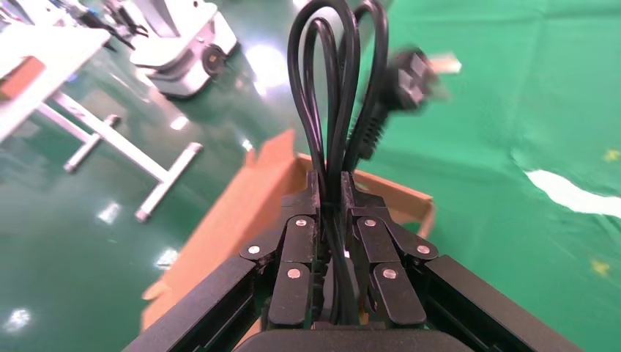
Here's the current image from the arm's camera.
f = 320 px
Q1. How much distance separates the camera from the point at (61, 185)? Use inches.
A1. about 78.7 inches

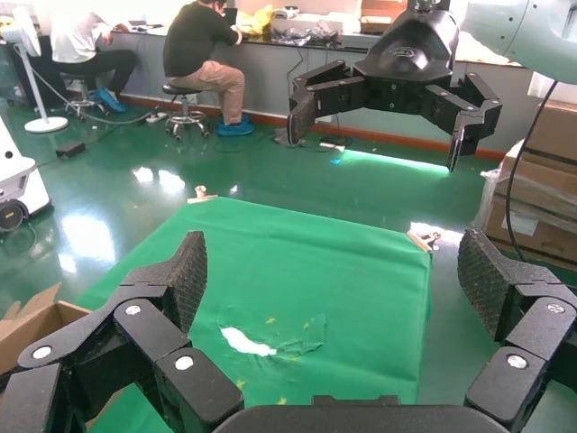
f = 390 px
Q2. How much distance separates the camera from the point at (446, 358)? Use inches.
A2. about 60.0 inches

